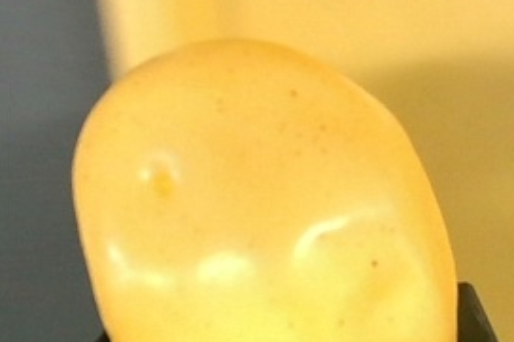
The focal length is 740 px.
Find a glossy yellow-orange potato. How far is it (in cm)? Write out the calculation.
Location: (263, 254)
Edges: (91, 278), (456, 278)
Span in pixels = 456 - 91 = 365 px
Actual span ≈ 6.2 cm
Distance from the camera = focal length · actual span / span in pixels = 740 · 6.2 / 365 = 12.6 cm
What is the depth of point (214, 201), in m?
0.116
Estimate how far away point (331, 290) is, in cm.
11.7
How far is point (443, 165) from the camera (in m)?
0.225
